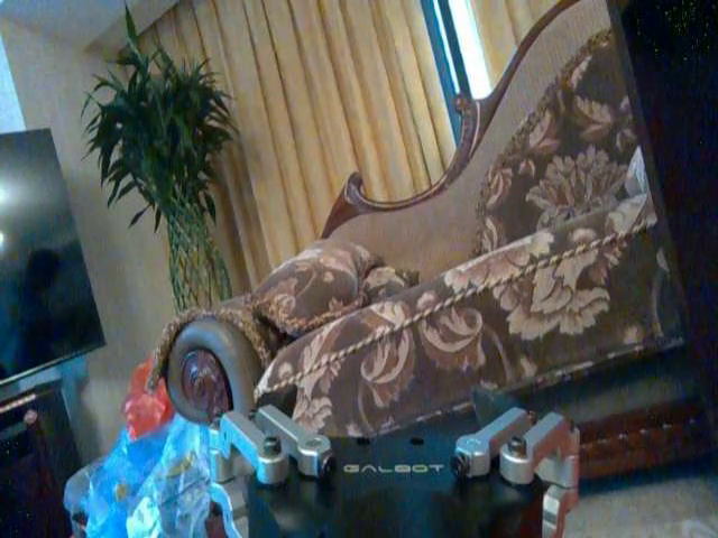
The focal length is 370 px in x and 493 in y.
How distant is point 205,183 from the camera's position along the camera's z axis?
7.288 ft

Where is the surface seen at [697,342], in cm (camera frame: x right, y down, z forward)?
(37.2, 5.5, 40.1)

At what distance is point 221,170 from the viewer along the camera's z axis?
9.056ft

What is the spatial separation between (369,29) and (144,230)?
1.883 metres

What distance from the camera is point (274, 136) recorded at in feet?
8.653

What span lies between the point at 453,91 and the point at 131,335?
2376mm

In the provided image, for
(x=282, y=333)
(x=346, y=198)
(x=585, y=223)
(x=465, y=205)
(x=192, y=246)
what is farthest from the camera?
(x=192, y=246)

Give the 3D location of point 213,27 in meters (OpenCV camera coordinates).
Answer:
(-1.103, -1.385, 2.678)

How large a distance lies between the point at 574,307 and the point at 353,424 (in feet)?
1.635

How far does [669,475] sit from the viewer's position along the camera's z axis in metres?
0.791

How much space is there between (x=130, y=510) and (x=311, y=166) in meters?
1.886

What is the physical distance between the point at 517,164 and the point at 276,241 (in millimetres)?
1868

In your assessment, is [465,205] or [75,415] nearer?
[465,205]

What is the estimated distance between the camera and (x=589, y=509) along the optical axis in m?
0.800

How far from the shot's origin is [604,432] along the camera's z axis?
76.6 cm

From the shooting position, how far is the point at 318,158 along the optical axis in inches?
100.85

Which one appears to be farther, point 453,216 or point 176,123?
point 176,123

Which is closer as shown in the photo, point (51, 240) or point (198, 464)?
point (198, 464)

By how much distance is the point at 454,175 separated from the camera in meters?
1.722

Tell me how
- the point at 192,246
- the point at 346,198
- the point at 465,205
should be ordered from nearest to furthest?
the point at 465,205, the point at 346,198, the point at 192,246

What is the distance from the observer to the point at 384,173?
2439mm

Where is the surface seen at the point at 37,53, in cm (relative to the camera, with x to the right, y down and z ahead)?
(-201.9, -104.1, 224.8)

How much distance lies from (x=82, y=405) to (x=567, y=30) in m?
2.895
